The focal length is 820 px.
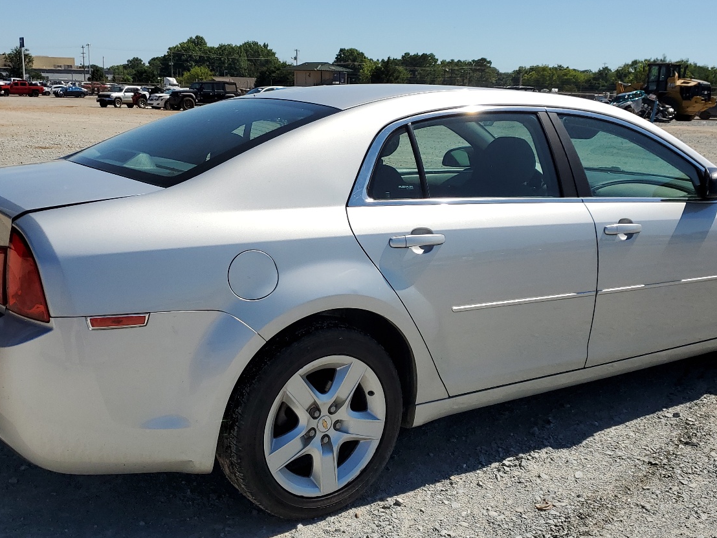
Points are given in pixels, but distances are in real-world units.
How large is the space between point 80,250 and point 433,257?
131 centimetres

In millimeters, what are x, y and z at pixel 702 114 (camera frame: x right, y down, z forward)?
(19460, -8712, 46295)

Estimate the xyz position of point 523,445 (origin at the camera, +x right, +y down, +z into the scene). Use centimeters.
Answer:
(78, 83, 386)

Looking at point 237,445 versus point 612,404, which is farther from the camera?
point 612,404

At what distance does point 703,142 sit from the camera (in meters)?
25.7

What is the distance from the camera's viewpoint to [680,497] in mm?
3383

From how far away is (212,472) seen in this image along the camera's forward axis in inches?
139

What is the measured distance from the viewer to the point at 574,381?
3.86 metres

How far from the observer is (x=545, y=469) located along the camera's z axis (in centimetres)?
363

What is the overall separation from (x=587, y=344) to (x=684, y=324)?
2.39 feet

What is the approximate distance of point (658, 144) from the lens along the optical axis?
4201mm

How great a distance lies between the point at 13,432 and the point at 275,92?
82.5 inches

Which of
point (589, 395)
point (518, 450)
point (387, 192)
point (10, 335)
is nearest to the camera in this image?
point (10, 335)

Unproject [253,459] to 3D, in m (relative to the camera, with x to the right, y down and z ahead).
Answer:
(-0.37, 0.67, 2.89)

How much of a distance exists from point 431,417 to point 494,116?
1363mm

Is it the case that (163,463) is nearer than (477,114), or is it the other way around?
(163,463)

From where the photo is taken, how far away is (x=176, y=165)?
314 cm

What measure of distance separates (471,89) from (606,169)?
858mm

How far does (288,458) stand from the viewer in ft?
9.83

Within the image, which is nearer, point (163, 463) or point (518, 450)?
point (163, 463)

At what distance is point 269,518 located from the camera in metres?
3.17

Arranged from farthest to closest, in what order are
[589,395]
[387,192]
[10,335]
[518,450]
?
[589,395] → [518,450] → [387,192] → [10,335]

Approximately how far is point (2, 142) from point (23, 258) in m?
16.2
